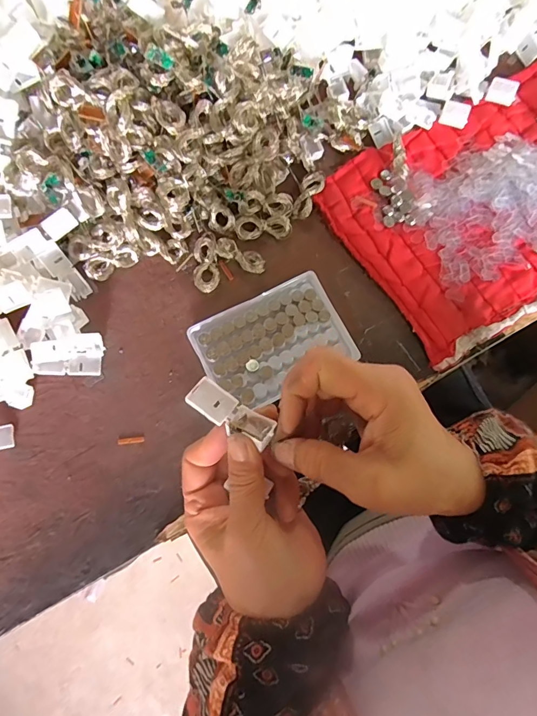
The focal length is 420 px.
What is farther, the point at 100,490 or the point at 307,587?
the point at 100,490

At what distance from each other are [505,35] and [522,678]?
556mm

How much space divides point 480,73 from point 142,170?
341 millimetres

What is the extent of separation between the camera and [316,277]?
385 mm

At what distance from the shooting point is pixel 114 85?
0.32 metres

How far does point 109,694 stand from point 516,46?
1.38m

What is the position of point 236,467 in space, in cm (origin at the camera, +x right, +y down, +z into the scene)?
(-1.9, 6.4, 24.1)

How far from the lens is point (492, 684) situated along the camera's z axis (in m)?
0.21

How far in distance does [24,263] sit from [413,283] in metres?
0.34

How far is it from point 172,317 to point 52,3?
273 mm

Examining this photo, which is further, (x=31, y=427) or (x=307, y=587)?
(x=31, y=427)

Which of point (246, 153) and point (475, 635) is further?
point (246, 153)

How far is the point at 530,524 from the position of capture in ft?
0.77

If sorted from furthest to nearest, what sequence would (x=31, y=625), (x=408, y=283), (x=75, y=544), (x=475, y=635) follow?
(x=31, y=625) > (x=408, y=283) > (x=75, y=544) > (x=475, y=635)

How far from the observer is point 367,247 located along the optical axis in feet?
1.29

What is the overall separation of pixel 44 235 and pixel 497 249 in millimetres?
404

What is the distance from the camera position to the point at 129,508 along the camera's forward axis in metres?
0.35

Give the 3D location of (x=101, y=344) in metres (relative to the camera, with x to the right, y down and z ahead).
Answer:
(-0.149, -0.012, 0.370)

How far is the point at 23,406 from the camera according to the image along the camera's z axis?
0.35 m

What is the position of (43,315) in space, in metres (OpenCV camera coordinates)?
(-0.188, -0.036, 0.348)

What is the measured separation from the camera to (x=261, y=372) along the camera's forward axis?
0.37 metres

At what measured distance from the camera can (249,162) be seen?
0.36 m

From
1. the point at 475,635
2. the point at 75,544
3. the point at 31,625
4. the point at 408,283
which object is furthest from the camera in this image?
the point at 31,625
